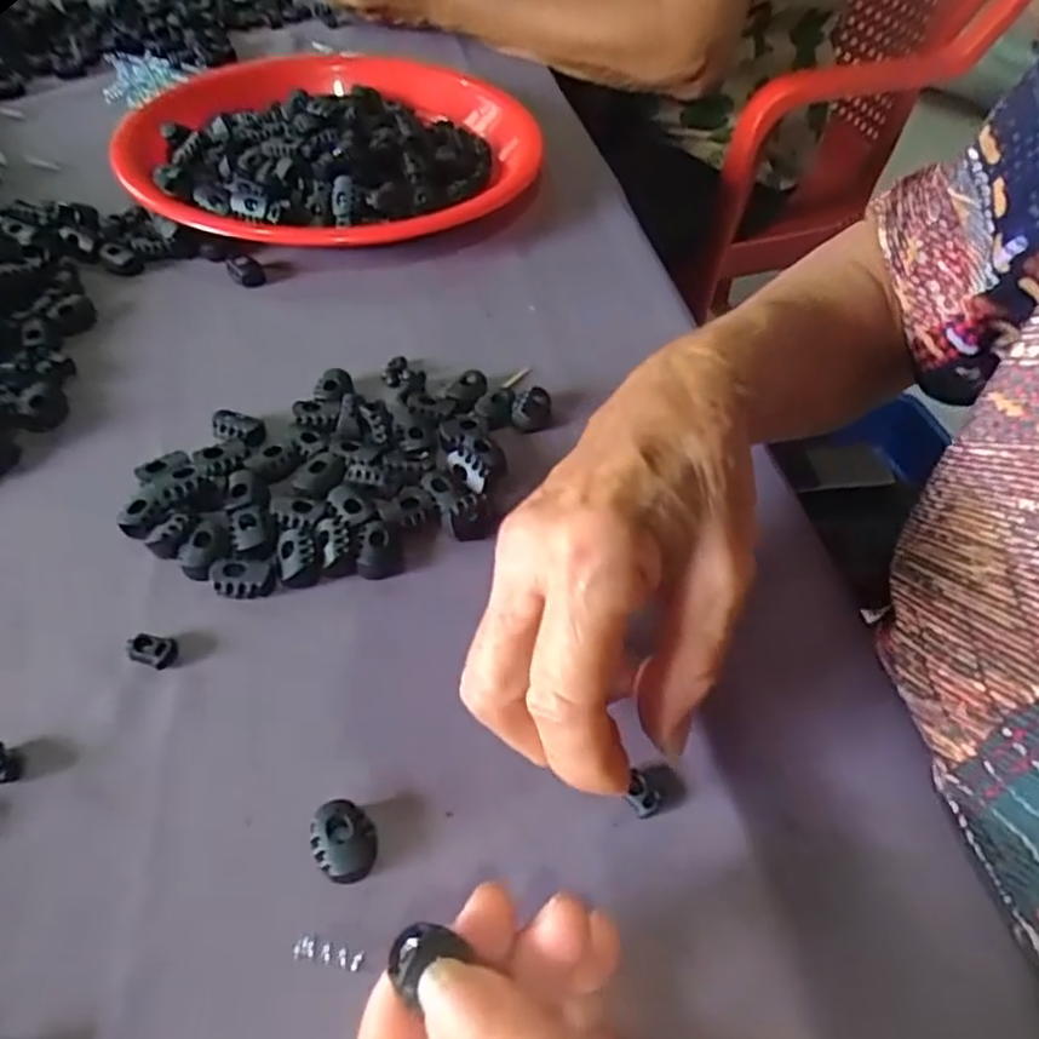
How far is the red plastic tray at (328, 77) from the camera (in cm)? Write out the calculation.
Opposite edges: (110, 150), (543, 150)
Physical size ≈ 27.8 cm
Size in pixels = 543 - 110 = 433 px
Focal length ≈ 750 px
Distance from the camera = focal length * physical size / size in pixels = 750 * 27.8 / 433 = 48.2 cm
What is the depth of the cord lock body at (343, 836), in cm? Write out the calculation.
Opposite edges: (343, 798), (343, 884)
Physical size ≈ 2.5 cm
Size in pixels = 884 - 798 = 86 px
Distance from the camera = focal length * physical size / size in pixels = 750 * 2.5 / 86 = 21.8 cm
